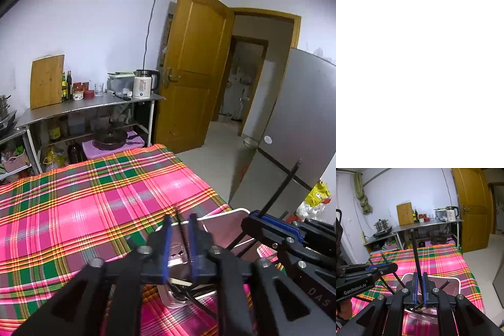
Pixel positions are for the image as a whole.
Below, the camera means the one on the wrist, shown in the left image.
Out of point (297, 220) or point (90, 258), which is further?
point (297, 220)

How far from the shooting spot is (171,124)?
1595mm

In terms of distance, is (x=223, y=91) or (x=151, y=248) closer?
(x=151, y=248)

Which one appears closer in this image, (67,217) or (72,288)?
(72,288)

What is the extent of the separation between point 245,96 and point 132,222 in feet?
13.21

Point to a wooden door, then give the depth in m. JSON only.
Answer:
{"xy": [194, 72], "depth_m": 1.364}

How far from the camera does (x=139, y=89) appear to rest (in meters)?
1.10

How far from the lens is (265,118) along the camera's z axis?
225.3cm

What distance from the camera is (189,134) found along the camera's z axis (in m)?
1.87

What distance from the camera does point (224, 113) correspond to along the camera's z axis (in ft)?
11.03

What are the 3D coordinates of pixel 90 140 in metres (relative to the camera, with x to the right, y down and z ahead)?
(-0.715, -0.261, 1.323)

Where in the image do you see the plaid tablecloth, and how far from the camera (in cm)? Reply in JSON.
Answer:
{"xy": [78, 212], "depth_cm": 32.1}

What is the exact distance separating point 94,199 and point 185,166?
0.30 metres

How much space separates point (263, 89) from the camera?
6.860ft

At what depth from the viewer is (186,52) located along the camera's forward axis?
3.854 feet

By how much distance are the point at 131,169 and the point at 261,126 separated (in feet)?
8.76

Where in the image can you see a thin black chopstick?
[180,228]

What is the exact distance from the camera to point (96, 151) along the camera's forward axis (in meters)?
1.20

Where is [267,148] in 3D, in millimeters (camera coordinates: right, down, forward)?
(653, -137, 902)

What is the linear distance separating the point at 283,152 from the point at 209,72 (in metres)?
1.19
